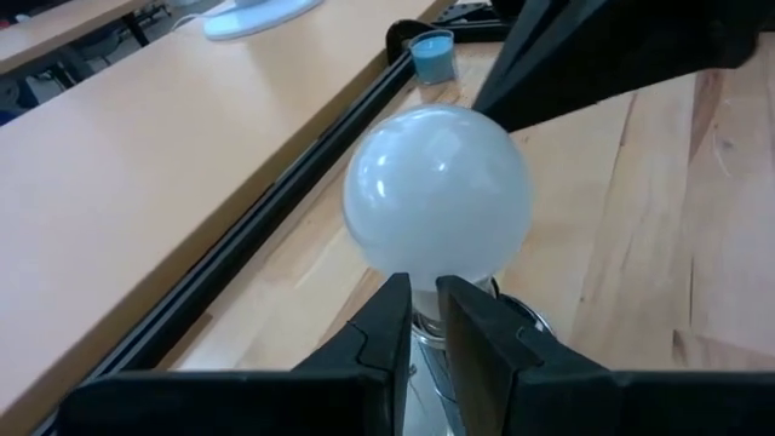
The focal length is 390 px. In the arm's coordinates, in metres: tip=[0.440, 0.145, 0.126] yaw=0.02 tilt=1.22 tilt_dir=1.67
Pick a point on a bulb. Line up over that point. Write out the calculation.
Bulb: at (437, 182)
Spot straight below the gripper: below the picture
Gap right in the picture ≈ 0.008 m
Gap up in the picture ≈ 0.022 m
Picture right, in the arm's axes = (cos(yaw), sin(yaw)) = (cos(0.02), sin(0.02)) = (1.000, 0.020)
Picture up, in the arm's axes = (-sin(yaw), cos(yaw)) = (-0.020, 1.000)
Move = gap right · picture right + gap up · picture up = 0.008 · (1.000, 0.020) + 0.022 · (-0.020, 1.000) = (0.008, 0.022) m
New position = tip + move = (0.440, 0.145) + (0.008, 0.022) = (0.448, 0.167) m
Distance to move = √(0.008² + 0.022²) = 0.023 m
Lined up before moving (within 0.02 m)? 0.023 ≥ 0.02, so no
